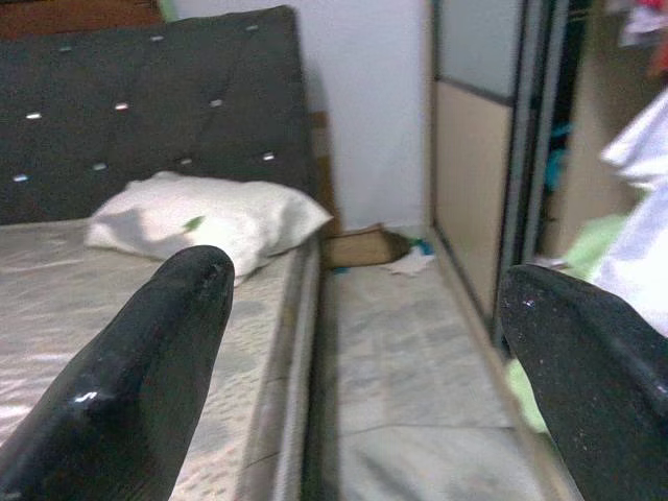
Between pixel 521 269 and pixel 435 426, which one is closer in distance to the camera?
pixel 521 269

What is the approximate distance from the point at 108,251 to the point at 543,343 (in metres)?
1.281

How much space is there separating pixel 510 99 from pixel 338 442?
87.1 cm

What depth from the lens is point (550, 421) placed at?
83 mm

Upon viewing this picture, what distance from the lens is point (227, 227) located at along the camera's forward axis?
3.072 feet

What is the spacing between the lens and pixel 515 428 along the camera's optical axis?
0.990 meters

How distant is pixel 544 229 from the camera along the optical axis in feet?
3.316

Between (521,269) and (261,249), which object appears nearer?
(521,269)

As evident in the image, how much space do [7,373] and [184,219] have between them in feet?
1.414

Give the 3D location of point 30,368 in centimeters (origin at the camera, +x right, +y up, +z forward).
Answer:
(-52.6, -20.4, 72.4)

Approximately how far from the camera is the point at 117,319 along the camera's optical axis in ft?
0.225

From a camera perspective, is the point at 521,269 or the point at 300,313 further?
the point at 300,313

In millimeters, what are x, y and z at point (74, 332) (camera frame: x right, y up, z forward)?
(-509, -160, 815)

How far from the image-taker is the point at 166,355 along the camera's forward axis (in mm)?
66

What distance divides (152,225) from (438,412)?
32.88 inches

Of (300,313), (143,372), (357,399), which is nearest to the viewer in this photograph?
(143,372)

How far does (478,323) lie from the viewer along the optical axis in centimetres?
125.7

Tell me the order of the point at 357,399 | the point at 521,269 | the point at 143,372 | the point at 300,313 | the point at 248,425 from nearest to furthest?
the point at 143,372 → the point at 521,269 → the point at 248,425 → the point at 300,313 → the point at 357,399

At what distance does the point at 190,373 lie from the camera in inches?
3.04

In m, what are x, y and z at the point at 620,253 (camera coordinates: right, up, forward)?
(0.409, -0.005, 0.615)

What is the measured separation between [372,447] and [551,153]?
0.789 m

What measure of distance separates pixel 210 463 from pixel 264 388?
13.5 cm

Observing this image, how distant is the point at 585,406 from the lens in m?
0.071
